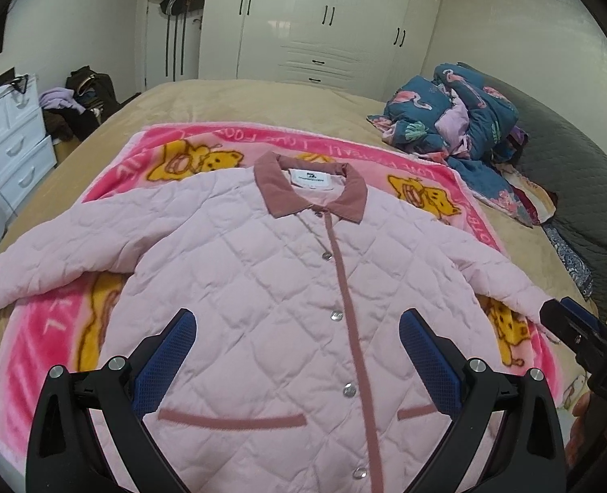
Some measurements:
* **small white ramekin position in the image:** not in the image
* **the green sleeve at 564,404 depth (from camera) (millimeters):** no green sleeve in this image
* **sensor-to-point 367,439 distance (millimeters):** 195
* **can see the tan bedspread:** true
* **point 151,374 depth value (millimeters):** 65
